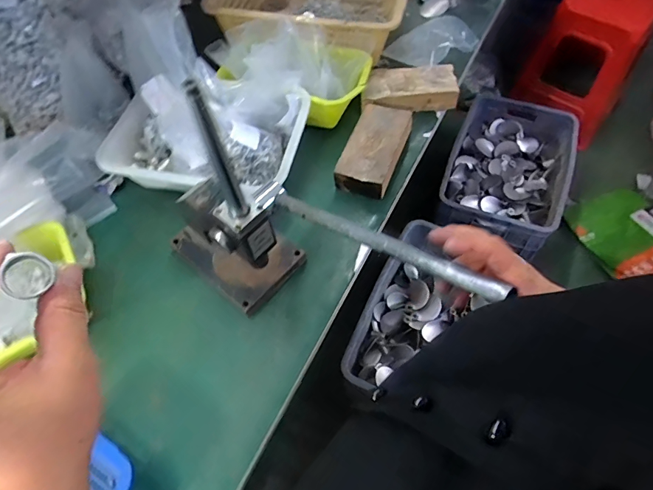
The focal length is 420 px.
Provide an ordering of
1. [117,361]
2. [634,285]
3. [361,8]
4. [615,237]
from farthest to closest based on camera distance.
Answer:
[615,237]
[361,8]
[117,361]
[634,285]

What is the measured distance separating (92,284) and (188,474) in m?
0.325

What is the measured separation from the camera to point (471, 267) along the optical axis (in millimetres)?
386

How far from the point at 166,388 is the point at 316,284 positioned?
255mm

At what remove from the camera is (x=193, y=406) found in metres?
0.564

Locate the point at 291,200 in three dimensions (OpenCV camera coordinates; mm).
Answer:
(-44, -56, 524)

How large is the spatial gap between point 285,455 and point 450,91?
0.983 m

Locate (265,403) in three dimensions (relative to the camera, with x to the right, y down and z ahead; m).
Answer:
(-0.083, 0.218, 0.575)

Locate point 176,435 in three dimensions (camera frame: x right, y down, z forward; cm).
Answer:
(-19.5, 24.7, 54.4)

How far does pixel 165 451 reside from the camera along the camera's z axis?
532mm

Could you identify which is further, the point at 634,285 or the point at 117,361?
the point at 117,361

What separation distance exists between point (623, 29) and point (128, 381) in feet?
5.113

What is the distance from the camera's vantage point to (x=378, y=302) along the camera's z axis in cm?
116.8

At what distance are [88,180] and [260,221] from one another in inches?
16.36

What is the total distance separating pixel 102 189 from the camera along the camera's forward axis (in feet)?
2.481

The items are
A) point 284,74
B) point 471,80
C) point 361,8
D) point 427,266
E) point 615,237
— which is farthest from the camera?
point 471,80

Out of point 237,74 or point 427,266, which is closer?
point 427,266

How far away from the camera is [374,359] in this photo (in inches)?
44.64

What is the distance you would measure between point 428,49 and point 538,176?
0.765 meters

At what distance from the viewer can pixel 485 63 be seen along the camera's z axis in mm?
1609

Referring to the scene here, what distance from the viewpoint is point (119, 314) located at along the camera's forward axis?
625 millimetres

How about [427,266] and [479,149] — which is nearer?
[427,266]

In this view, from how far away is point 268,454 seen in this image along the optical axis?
1.129 m
